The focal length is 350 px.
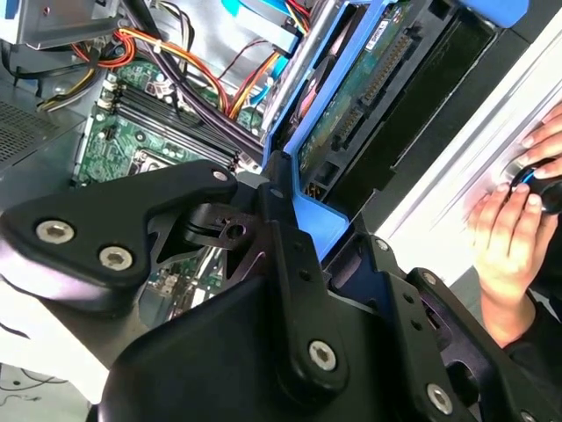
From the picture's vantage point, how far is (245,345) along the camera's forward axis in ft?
0.222

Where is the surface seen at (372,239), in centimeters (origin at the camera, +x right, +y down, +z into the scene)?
(3.4, 1.1, 12.8)

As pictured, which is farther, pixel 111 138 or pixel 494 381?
pixel 111 138

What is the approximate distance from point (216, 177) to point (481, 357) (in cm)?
9.2

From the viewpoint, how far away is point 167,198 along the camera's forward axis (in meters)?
0.091

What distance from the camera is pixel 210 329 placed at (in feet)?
0.220

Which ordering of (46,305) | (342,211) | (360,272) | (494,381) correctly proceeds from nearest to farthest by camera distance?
(46,305) → (494,381) → (360,272) → (342,211)

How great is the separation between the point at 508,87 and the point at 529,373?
1.578 feet

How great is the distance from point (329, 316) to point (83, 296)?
0.049 m

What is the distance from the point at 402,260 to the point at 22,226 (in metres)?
0.481

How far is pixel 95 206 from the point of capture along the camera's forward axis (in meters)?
0.076

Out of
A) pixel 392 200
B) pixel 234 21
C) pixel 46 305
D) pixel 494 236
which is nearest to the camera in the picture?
pixel 46 305

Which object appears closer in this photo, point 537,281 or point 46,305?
point 46,305

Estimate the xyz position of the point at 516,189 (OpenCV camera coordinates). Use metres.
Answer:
(0.271, -0.022, 0.394)

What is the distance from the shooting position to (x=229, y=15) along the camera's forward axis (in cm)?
32.7

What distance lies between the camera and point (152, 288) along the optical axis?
43.2 centimetres

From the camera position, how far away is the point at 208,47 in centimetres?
34.3

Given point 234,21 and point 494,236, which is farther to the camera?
point 494,236

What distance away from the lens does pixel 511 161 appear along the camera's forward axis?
40.7 cm

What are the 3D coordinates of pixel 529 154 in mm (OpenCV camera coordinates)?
(278, -61, 382)

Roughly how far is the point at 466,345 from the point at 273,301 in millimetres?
62

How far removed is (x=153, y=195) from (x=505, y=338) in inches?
27.72

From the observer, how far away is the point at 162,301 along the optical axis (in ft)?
1.393
